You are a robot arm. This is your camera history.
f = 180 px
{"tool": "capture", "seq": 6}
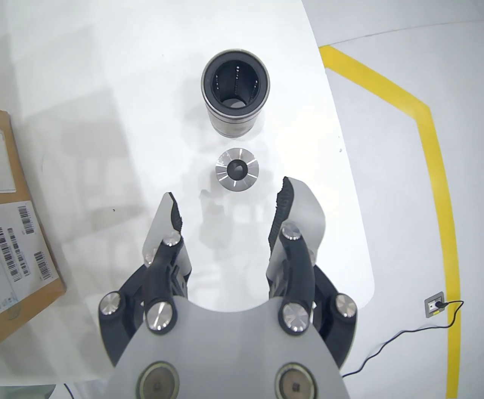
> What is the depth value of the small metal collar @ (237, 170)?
15.4 centimeters.
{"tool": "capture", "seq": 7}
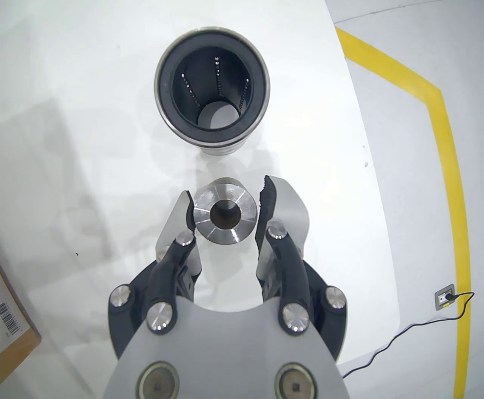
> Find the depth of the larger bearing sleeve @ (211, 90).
12.1 centimeters.
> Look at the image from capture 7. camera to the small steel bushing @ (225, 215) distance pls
10.4 centimeters.
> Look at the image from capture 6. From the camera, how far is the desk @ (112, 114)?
19.7 centimeters.
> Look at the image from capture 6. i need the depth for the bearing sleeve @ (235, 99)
19.7 centimeters.
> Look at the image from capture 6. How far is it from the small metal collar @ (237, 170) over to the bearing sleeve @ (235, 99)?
9.5 centimeters.
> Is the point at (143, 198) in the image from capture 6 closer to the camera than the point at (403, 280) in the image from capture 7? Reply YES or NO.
YES.
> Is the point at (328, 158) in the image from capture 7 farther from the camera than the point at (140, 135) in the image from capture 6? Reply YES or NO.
NO.
